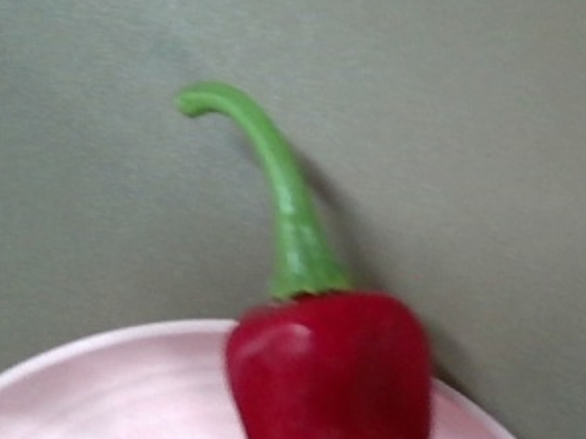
<question>Please tell me the depth of the spot at [549, 32] as seen from the camera.
[a] 9.9 cm [b] 19.9 cm</question>
<answer>[b] 19.9 cm</answer>
<question>how far away is the spot at [467, 158] from the camera in this shot
[a] 8.3 cm [b] 20.0 cm [c] 12.9 cm</question>
<answer>[b] 20.0 cm</answer>
<question>distance camera the spot at [447, 280]
[a] 5.8 cm [b] 36.9 cm [c] 19.9 cm [d] 10.7 cm</question>
<answer>[c] 19.9 cm</answer>
<question>how far is it the spot at [447, 280] to the spot at [201, 174]
[a] 7.0 cm [b] 12.3 cm</question>
<answer>[a] 7.0 cm</answer>
